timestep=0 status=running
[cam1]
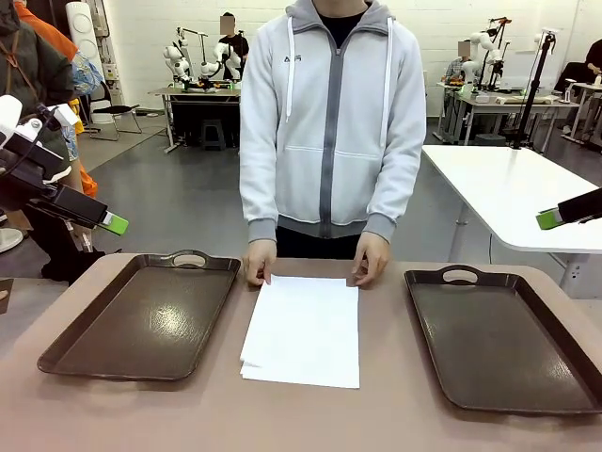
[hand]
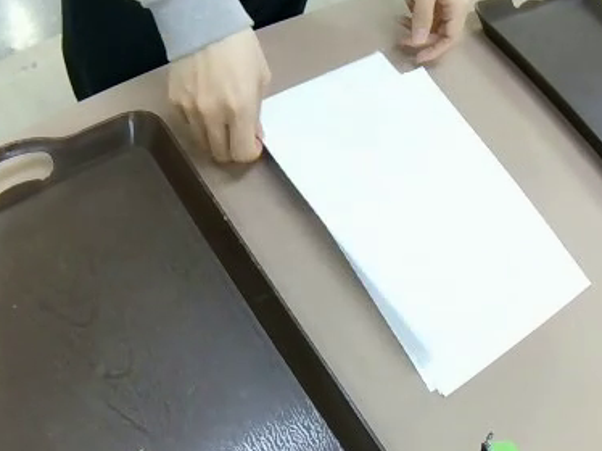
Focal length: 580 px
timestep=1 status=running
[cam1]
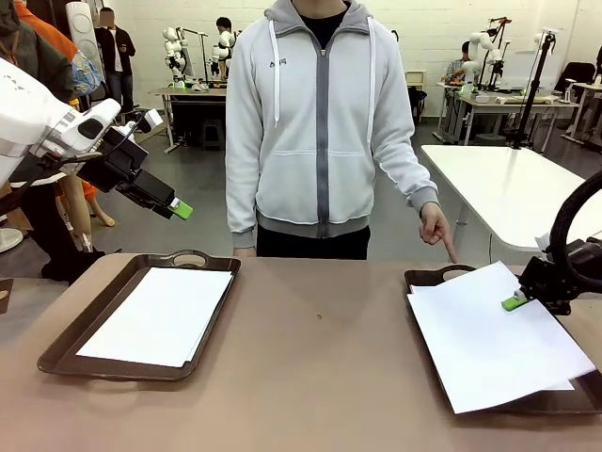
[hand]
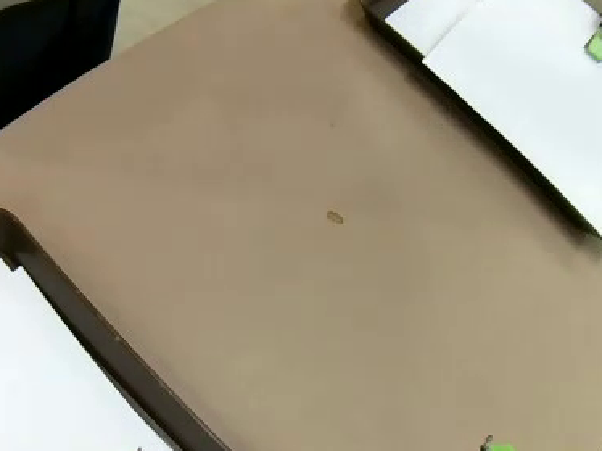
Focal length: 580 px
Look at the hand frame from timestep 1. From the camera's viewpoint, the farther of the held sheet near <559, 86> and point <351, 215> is the held sheet near <559, 86>.
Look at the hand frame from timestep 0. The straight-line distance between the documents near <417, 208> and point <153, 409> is 29.8 cm.
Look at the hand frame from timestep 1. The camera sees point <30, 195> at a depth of 41.1 cm.
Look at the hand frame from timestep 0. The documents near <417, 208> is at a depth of 53.9 cm.
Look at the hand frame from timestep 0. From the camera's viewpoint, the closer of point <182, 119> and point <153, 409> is point <153, 409>.
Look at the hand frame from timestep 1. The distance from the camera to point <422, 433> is 44.1 cm.
